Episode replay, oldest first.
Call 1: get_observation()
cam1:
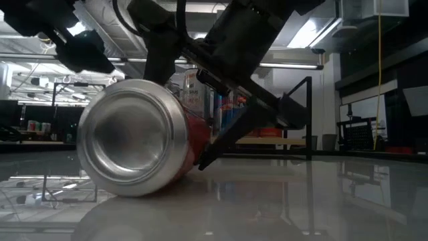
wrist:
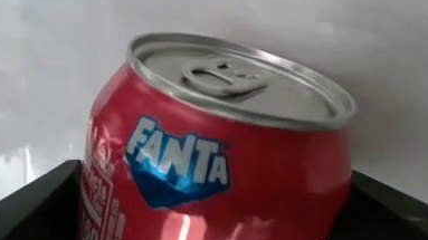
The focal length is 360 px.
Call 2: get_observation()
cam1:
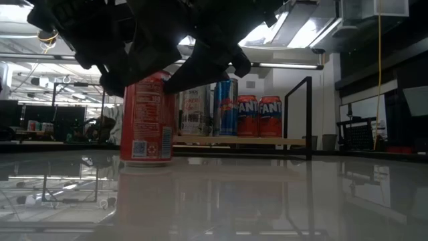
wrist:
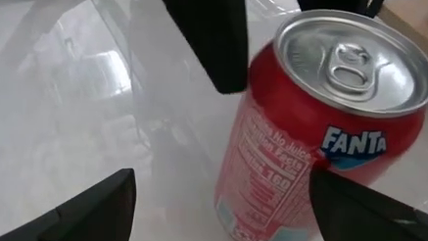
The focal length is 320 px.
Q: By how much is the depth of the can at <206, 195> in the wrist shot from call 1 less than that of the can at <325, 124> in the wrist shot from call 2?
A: 0.040 metres
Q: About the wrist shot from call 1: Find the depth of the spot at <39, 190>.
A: 0.075 metres
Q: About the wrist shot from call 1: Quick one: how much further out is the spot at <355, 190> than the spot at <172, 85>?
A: 0.024 metres
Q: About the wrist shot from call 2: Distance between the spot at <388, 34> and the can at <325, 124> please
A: 0.050 metres
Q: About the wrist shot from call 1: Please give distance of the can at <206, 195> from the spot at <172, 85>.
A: 0.021 metres
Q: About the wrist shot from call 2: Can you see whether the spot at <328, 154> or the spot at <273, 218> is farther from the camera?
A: the spot at <273, 218>
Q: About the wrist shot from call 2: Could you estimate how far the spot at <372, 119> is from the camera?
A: 0.102 metres
